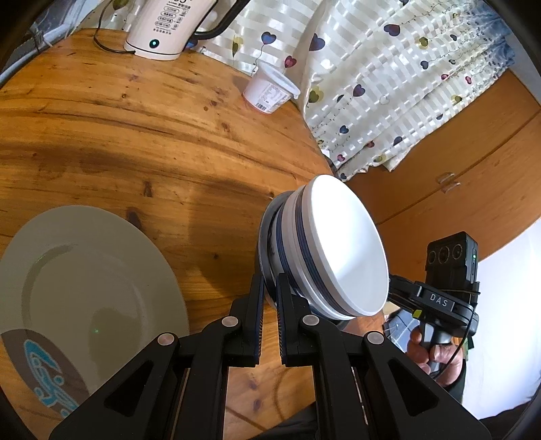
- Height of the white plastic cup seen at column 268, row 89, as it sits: 3.5 inches
